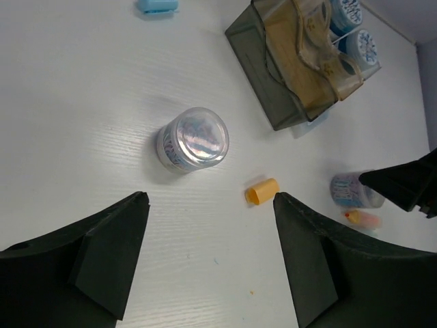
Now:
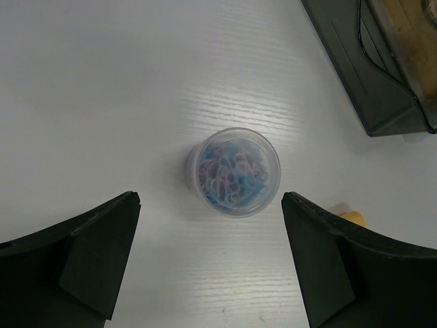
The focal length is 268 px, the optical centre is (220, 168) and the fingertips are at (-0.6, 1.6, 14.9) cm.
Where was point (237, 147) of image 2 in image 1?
[199, 121]
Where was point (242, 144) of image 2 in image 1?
[202, 120]
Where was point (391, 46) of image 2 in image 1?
[281, 75]
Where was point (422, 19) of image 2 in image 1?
[296, 60]
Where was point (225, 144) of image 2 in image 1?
[191, 119]
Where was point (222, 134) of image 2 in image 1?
[190, 112]
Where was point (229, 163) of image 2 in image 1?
[195, 132]
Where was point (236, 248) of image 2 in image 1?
[194, 206]
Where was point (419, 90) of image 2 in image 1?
[301, 102]
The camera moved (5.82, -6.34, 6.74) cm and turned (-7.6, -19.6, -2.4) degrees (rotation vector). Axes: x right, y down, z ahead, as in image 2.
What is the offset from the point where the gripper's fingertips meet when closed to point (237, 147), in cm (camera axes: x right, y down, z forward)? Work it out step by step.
In image 1: (199, 121)
Lens distortion: small
Corrected for the turn = (199, 121) rotated by (7.6, 19.6, 2.4) degrees = (296, 82)
Shift in y = 82 - 147 = -65 px
Pixels from centre = 82 - 168 = -86 px
Depth = (focal length * move down - pixels from centre * move ahead) / shift = (268 * (-6.34) - (-86) * 6.74) / (-65) = (-1699.12 - (-579.64)) / (-65) = -1119.48 / (-65) = 17.2 cm
Right of the camera = (x - centre x) * depth / focal length = (237 - 220) * 17.2 / 268 = 1.1 cm
Down from the camera = (y - centre y) * depth / focal length = (147 - 168) * 17.2 / 268 = -1.3 cm
From the fingertips = (right, down, depth) - fingertips = (1.1, -1.3, 17.2) - (-0.6, 1.6, 14.9) = (1.7, -2.9, 2.3) cm
Between the fingers? no
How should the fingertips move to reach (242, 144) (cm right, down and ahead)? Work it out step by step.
In image 1: (202, 120)
Lens distortion: small
Corrected for the turn = (202, 120) rotated by (7.6, 19.6, 2.4) degrees = (300, 80)
Shift in y = 80 - 144 = -64 px
Pixels from centre = 80 - 168 = -88 px
Depth = (focal length * move down - pixels from centre * move ahead) / shift = (268 * (-6.34) - (-88) * 6.74) / (-64) = (-1699.12 - (-593.12)) / (-64) = -1106 / (-64) = 17.3 cm
Right of the camera = (x - centre x) * depth / focal length = (242 - 220) * 17.3 / 268 = 1.4 cm
Down from the camera = (y - centre y) * depth / focal length = (144 - 168) * 17.3 / 268 = -1.5 cm
From the fingertips = (right, down, depth) - fingertips = (1.4, -1.5, 17.3) - (-0.6, 1.6, 14.9) = (2.0, -3.1, 2.4) cm
Between the fingers? no
